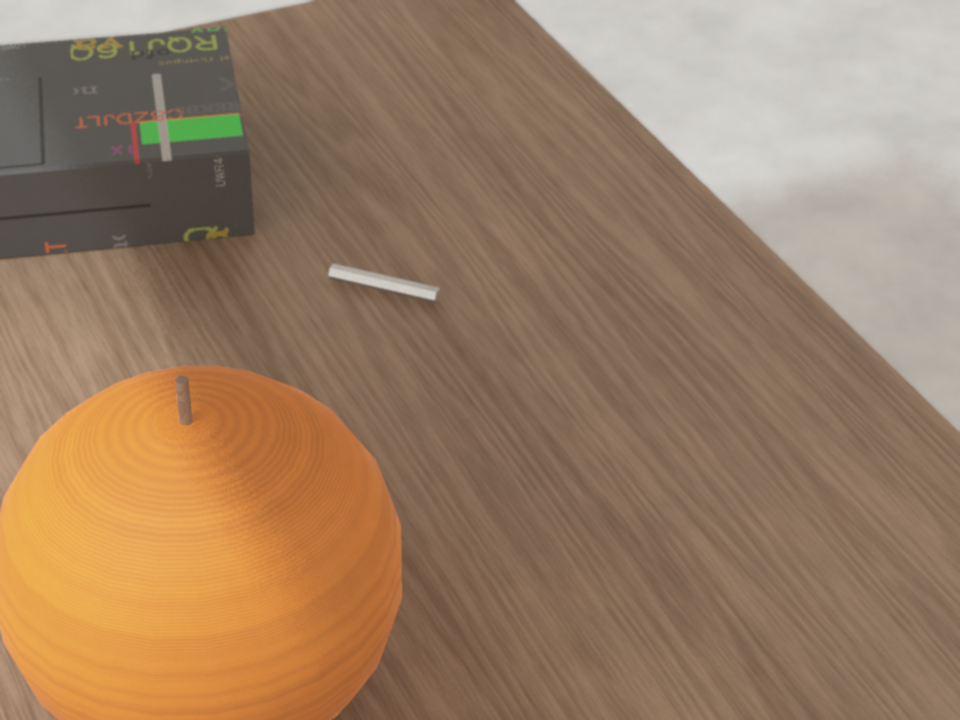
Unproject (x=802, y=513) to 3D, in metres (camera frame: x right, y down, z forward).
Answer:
(0.077, 0.036, 0.474)

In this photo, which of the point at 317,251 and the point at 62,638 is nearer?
the point at 62,638

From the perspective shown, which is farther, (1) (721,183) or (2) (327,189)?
(1) (721,183)

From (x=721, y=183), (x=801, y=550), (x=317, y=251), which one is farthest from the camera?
(x=721, y=183)

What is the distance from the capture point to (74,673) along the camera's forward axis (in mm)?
371

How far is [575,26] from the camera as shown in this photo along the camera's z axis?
4.094ft

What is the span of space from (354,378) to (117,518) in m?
0.151

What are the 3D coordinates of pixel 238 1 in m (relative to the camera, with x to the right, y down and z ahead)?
(-0.153, -0.228, 1.267)

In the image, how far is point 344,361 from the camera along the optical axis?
20.36 inches

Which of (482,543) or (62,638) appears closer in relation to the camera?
(62,638)

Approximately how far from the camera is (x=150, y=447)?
0.375 metres

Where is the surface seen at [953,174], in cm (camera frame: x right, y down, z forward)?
(26.5, -10.4, 111.9)

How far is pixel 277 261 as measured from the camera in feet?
1.811

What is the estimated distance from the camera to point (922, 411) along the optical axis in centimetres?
50.5

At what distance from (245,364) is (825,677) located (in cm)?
17.3

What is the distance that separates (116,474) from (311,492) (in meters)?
0.036

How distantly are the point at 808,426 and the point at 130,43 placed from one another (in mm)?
234

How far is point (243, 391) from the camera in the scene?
39.0cm

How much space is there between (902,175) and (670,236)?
58.6cm

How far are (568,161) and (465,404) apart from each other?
0.119 meters

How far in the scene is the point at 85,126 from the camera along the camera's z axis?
0.553 meters

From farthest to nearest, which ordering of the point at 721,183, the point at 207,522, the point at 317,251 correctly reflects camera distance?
the point at 721,183
the point at 317,251
the point at 207,522

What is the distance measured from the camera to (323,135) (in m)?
0.604
